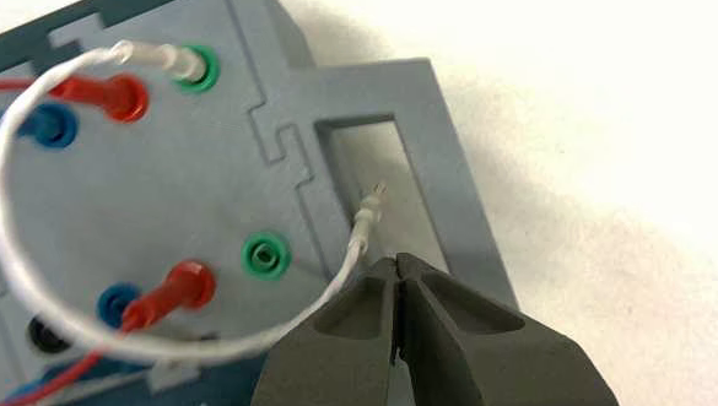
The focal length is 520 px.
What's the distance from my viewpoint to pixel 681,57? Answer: 21 cm
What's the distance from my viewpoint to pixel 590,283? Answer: 22 cm
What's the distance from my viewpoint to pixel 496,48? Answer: 21 cm
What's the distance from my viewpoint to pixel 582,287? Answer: 22 cm
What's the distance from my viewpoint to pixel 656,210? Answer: 22 cm
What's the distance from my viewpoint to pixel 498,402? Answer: 7 cm
